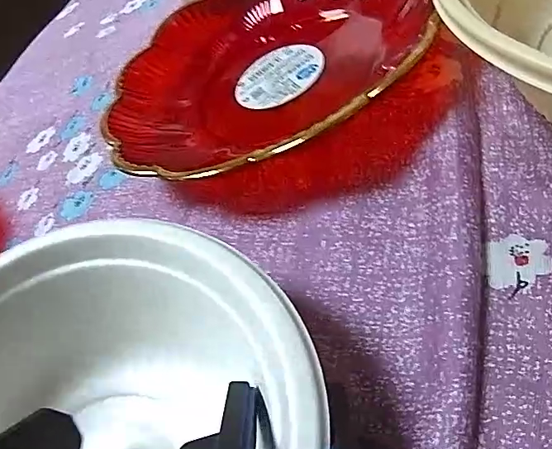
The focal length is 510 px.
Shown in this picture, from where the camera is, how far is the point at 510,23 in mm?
160

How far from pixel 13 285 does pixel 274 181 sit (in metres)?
0.099

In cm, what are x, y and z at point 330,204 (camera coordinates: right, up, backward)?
(1.8, 0.7, -16.8)

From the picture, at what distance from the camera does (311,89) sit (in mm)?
208

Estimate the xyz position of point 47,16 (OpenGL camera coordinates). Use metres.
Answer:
(-0.672, 0.629, -1.311)

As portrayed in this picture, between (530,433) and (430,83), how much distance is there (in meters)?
0.125

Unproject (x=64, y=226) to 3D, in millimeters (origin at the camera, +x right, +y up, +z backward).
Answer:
(-106, 0, -238)

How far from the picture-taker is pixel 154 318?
0.144 m

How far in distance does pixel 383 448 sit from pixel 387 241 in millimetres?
72

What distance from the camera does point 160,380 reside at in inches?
5.72

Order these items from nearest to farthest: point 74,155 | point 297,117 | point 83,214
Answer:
point 297,117
point 83,214
point 74,155

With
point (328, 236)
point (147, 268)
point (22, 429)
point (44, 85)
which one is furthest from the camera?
point (44, 85)

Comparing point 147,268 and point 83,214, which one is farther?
point 83,214

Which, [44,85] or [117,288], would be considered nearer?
[117,288]

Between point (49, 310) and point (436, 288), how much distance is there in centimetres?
11.6

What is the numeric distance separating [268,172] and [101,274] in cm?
7.6

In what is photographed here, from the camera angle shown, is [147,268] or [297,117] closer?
[147,268]

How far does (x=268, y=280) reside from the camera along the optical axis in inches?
4.67

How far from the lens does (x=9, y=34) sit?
1216mm

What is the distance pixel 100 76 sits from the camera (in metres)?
0.327

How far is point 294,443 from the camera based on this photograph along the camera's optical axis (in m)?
0.090

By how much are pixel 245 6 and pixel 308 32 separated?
4.5 centimetres

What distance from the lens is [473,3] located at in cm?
14.2
